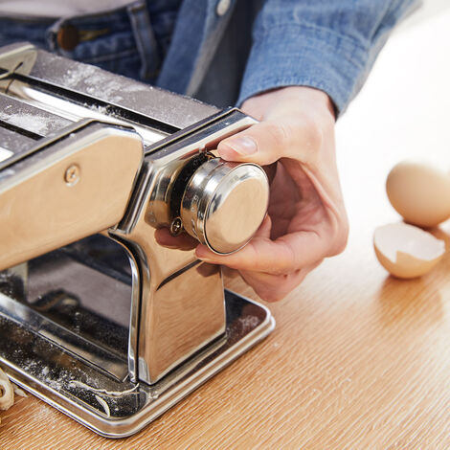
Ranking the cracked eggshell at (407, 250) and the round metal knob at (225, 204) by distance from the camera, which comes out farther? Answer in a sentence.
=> Looking at the cracked eggshell at (407, 250) and the round metal knob at (225, 204), the one further back is the cracked eggshell.
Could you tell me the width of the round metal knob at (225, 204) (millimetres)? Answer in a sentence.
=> A gripper closing on the round metal knob at (225, 204) needs an opening of about 44 millimetres.
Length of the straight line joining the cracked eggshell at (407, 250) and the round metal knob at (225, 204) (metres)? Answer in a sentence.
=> The actual distance between the cracked eggshell at (407, 250) and the round metal knob at (225, 204) is close to 0.194 metres.
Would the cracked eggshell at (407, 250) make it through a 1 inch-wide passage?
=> No
